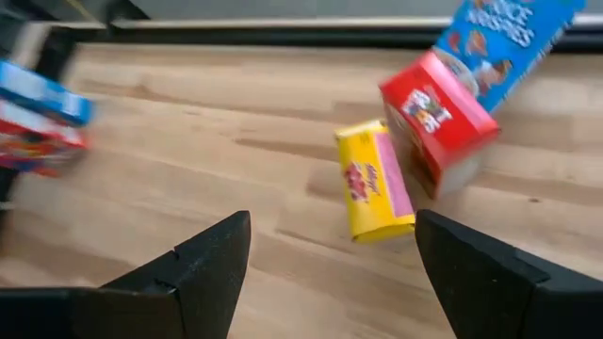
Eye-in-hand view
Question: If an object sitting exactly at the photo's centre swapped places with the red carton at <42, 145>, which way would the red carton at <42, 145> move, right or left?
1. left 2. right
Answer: 2

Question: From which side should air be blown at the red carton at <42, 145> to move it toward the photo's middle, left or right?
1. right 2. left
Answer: 2

